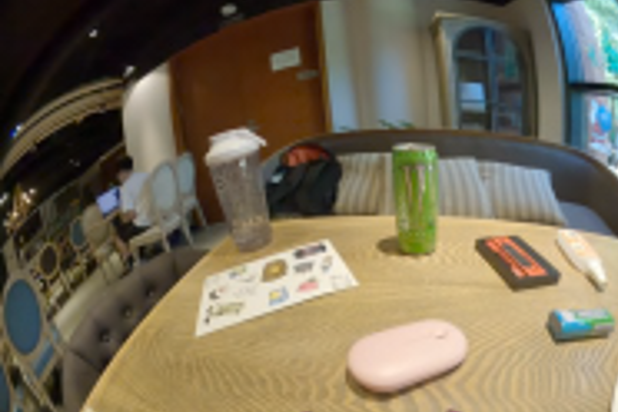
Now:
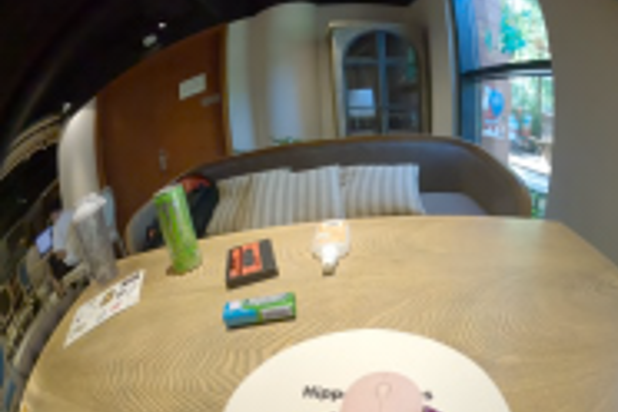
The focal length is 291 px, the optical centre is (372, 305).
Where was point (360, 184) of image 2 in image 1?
[502, 182]
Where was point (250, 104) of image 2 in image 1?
[353, 84]
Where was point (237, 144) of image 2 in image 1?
[338, 122]
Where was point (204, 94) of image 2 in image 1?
[299, 68]
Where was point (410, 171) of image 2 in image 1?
[545, 177]
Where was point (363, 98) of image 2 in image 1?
[474, 92]
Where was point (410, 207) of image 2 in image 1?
[555, 216]
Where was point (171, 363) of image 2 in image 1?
[508, 385]
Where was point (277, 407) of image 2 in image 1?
out of view
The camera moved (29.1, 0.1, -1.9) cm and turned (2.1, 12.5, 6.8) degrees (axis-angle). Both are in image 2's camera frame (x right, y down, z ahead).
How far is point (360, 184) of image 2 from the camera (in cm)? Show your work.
In image 1: (502, 182)
Lens distortion: too large to triangulate
Depth ≈ 116.6 cm
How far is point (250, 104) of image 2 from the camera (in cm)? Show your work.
In image 1: (353, 84)
Lens distortion: too large to triangulate
Depth ≈ 212.0 cm
